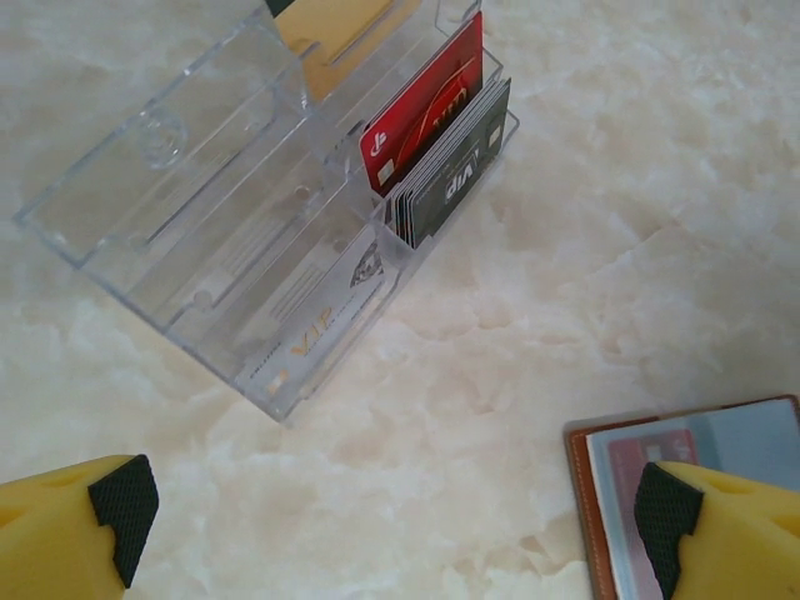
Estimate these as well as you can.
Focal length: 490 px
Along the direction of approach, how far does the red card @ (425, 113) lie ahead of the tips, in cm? 16.7 cm
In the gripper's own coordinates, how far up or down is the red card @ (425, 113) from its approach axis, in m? 0.052 m up
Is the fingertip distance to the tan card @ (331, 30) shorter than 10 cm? no
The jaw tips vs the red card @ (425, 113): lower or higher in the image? lower
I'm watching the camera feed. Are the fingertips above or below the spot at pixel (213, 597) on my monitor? above
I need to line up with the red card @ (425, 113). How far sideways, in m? 0.013 m to the right
